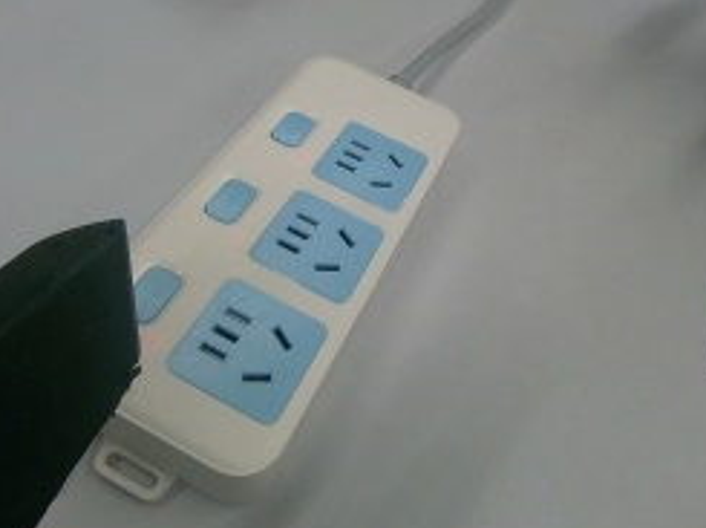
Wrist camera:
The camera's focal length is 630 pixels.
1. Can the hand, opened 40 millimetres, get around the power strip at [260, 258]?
No.
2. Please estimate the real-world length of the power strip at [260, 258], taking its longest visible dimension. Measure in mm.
Roughly 175 millimetres at its longest.
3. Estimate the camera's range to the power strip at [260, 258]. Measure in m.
0.196 metres, roughly.
